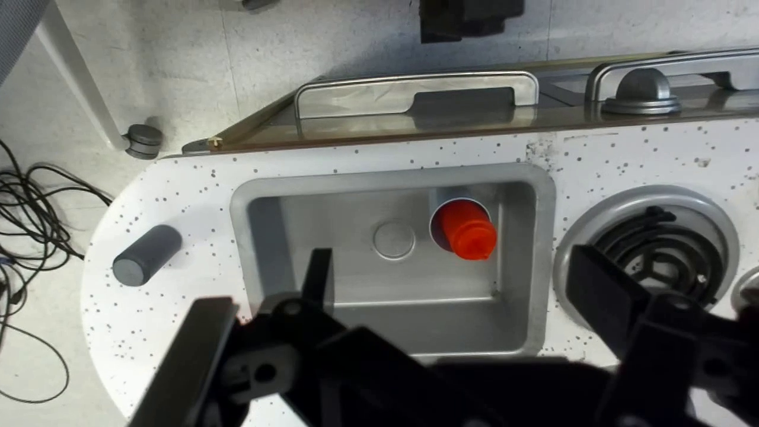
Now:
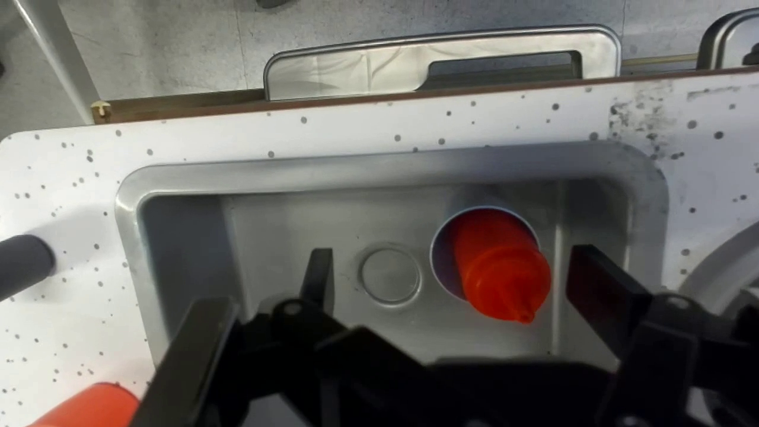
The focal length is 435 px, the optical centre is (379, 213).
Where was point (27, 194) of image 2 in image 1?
[164, 198]
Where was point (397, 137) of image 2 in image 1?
[411, 161]
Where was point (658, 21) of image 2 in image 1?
[576, 28]
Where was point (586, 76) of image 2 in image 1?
[517, 103]
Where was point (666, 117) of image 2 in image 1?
[554, 150]
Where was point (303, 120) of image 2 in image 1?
[356, 151]
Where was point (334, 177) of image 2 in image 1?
[374, 184]
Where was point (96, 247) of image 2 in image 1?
[212, 230]
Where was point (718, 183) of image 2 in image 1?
[579, 183]
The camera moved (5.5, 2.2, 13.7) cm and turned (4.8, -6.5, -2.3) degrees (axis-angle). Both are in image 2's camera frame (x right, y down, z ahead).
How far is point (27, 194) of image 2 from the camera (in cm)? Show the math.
Same point in image 1: (164, 198)
Lens distortion: small
With the camera's turn undone = (164, 198) rotated by (-4.8, 6.5, 2.3) degrees = (222, 227)
Disparity in x = 222 - 27 = 195 px
Pixels from centre = 222 - 379 = -157 px
Depth = (focal length × move right - pixels from centre × move ahead) / disparity = (435 × 5.5 - (-157) × 13.7) / 195 = (2392.5 - (-2150.9)) / 195 = 4543.4 / 195 = 23.3 cm
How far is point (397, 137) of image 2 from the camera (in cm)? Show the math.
Same point in image 1: (411, 161)
Lens distortion: small
With the camera's turn undone = (411, 161) rotated by (-4.8, 6.5, 2.3) degrees = (462, 200)
Disparity in x = 462 - 397 = 65 px
Pixels from centre = 462 - 379 = 83 px
Depth = (focal length × move right - pixels from centre × move ahead) / disparity = (435 × 5.5 - 83 × 13.7) / 65 = (2392.5 - 1137.1) / 65 = 1255.4 / 65 = 19.3 cm
